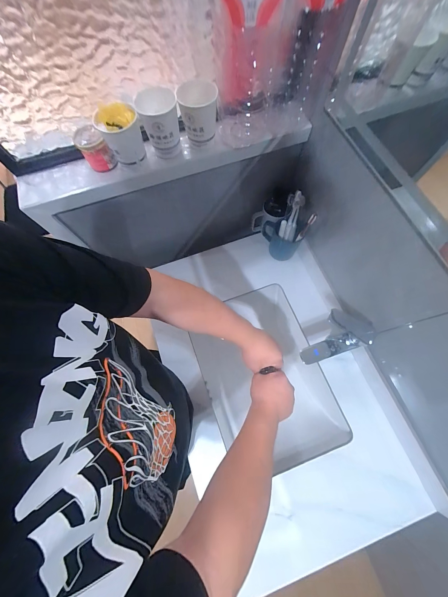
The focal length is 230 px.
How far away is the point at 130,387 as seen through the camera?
0.300 metres

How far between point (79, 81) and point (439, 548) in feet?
9.296

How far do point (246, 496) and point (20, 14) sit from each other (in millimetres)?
634

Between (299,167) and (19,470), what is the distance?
0.687 metres

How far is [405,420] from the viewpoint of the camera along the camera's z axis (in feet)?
1.764

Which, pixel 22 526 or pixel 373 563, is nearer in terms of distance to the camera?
pixel 22 526

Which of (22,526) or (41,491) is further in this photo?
(41,491)

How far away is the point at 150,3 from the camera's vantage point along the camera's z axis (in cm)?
29.4

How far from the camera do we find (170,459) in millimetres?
332

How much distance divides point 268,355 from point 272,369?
1.65 inches

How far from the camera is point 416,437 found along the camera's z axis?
521mm

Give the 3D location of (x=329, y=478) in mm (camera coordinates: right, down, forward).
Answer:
(244, 417, 522)

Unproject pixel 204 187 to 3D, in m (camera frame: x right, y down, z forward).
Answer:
(-0.047, -0.267, 0.540)

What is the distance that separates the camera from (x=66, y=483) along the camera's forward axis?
18.4 centimetres

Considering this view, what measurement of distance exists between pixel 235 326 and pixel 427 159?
826 mm

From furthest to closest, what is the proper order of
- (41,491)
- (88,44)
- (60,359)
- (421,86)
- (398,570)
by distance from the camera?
(398,570), (421,86), (88,44), (60,359), (41,491)

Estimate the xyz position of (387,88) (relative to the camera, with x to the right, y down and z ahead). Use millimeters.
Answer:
(316, -405, 434)

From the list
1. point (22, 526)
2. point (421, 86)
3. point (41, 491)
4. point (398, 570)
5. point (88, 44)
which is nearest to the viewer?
point (22, 526)

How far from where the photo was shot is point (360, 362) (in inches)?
23.01

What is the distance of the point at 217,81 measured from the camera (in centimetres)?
38.7

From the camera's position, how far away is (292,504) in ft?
1.659

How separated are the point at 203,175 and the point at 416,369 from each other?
2.364 ft

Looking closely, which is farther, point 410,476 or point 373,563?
point 373,563
